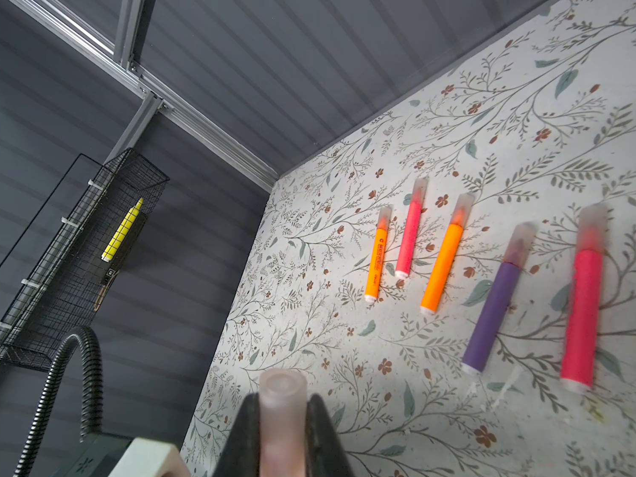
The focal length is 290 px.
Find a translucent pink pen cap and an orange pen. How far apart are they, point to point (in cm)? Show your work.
Translucent pink pen cap: at (516, 255), depth: about 25.4 cm
Orange pen: at (450, 242), depth: about 30.9 cm
Offset in the image plane: about 2.9 cm
Depth offset = 30.9 - 25.4 = 5.5 cm
Total distance = sqrt(offset in the image plane^2 + depth offset^2) = sqrt(2.9^2 + 5.5^2) = 6.2 cm
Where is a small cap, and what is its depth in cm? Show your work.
Location: (592, 227)
Edge pixels: (590, 249), (593, 204)
Size in the image = sqrt((593 - 590)^2 + (249 - 204)^2) = 45 px
Real size: about 3.7 cm
Distance = focal length * real size / size in the image = 290 * 3.7 / 45 = 23.8 cm
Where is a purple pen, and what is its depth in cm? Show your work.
Location: (473, 363)
Edge pixels: (469, 374), (528, 222)
Size in the image = sqrt((528 - 469)^2 + (374 - 222)^2) = 163 px
Real size: about 14.1 cm
Distance = focal length * real size / size in the image = 290 * 14.1 / 163 = 25.1 cm
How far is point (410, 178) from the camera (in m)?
0.413
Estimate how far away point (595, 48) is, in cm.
28.8
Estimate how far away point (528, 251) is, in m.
0.256
